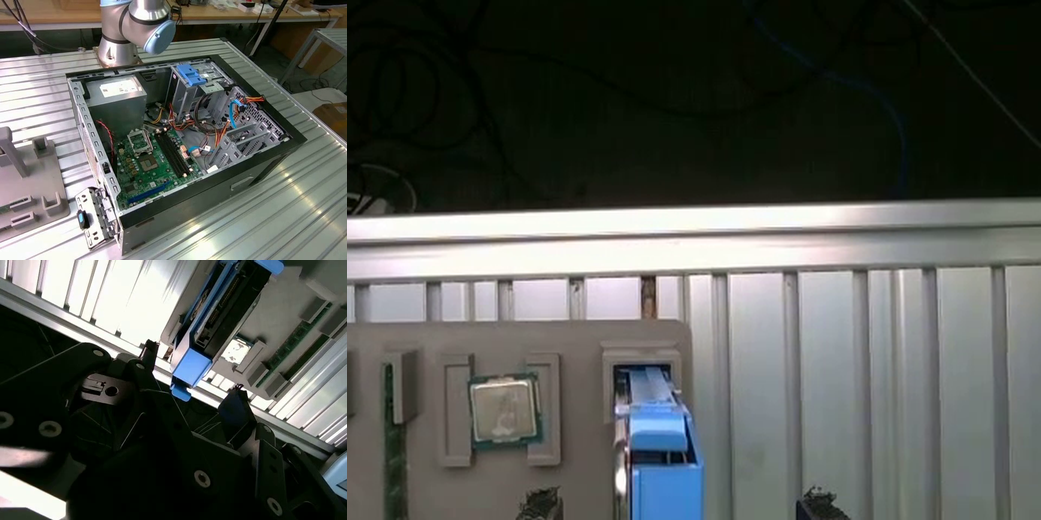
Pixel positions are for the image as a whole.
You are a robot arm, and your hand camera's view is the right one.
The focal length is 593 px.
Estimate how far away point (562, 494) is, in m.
0.321
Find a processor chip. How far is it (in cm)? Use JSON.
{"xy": [504, 408], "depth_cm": 30.8}
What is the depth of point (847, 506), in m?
0.331
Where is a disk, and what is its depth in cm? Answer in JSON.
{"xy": [663, 498], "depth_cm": 17.1}
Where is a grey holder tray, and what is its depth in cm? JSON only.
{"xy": [458, 358], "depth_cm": 31.0}
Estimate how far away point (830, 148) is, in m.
1.155
